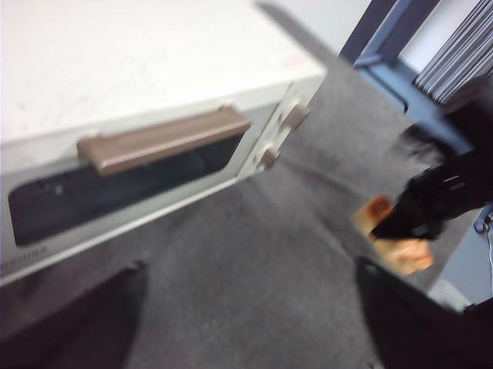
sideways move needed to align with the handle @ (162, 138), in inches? Left by 2.5 inches
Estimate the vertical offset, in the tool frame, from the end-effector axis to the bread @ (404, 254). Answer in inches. Down by 6.7 inches
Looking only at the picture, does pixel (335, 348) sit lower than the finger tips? Yes
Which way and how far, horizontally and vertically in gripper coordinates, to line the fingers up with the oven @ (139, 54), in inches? Left by 3.5 inches and up by 2.8 inches
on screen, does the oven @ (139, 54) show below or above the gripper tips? Above
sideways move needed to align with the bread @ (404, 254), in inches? Right by 7.6 inches
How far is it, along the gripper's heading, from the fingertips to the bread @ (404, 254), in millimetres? Roughly 283 millimetres
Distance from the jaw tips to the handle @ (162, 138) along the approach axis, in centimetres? Roughly 13.4 centimetres
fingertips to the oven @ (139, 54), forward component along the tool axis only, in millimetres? Roughly 184 millimetres
